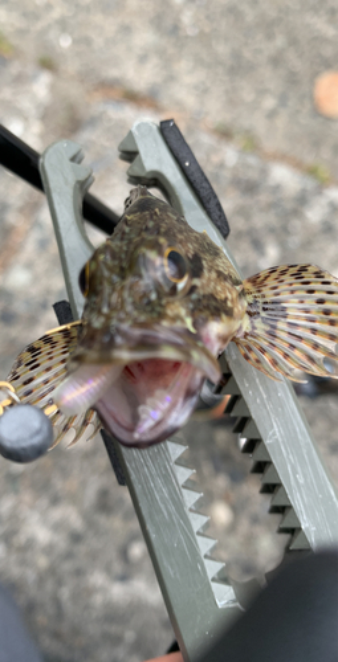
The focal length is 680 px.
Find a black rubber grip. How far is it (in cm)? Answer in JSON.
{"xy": [195, 175], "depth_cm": 19.6}
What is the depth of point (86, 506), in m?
0.27
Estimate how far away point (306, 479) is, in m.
0.17
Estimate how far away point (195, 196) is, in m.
0.20
